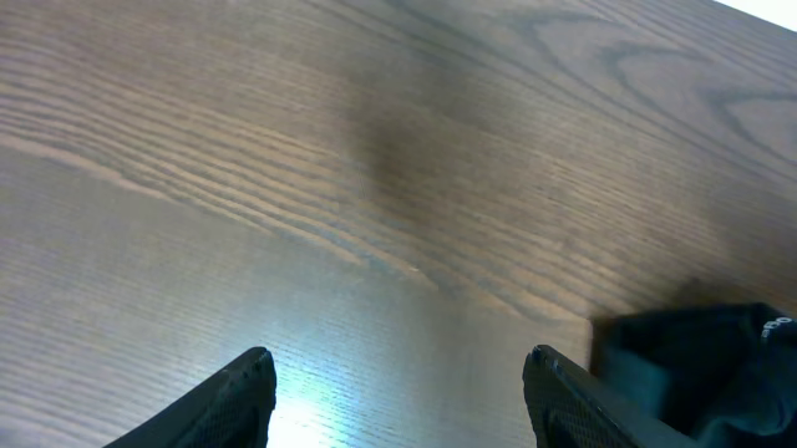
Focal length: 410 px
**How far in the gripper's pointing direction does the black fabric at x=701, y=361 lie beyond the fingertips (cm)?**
That'd be 14.8 centimeters.

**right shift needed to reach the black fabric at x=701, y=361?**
Yes

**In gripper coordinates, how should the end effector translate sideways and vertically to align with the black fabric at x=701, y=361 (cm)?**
Go 21.9 centimeters right and 14.6 centimeters down.

